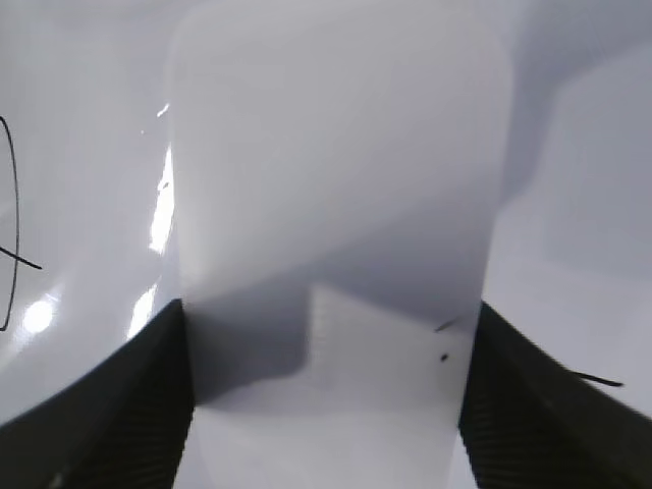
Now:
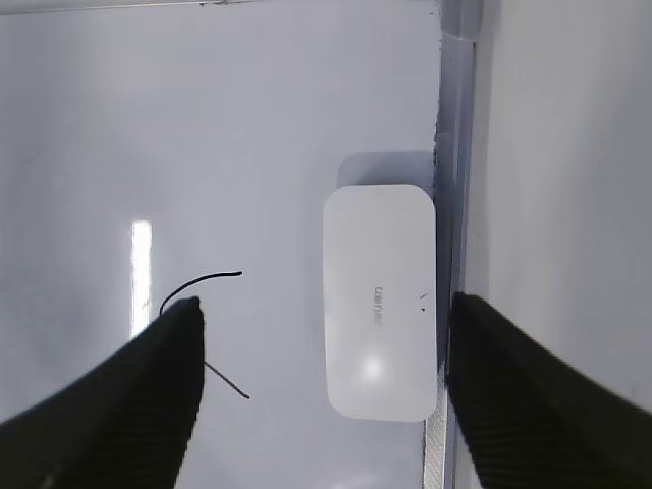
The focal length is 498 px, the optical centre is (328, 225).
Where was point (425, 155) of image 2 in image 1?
out of view
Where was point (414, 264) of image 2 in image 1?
out of view
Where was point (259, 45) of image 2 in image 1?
out of view
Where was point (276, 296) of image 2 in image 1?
out of view
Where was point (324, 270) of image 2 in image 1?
out of view
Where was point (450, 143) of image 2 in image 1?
out of view
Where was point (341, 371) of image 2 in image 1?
out of view
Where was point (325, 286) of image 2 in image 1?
out of view
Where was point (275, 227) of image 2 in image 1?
out of view
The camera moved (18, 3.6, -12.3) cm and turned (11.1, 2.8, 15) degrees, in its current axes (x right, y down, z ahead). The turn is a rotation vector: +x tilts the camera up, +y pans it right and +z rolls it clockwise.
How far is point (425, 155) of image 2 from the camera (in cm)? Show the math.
Same point in image 1: out of view, so can't triangulate
Depth by eye ≈ 27.4 cm
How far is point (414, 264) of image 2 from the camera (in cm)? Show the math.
Same point in image 1: out of view, so can't triangulate
Depth by eye ≈ 27.8 cm
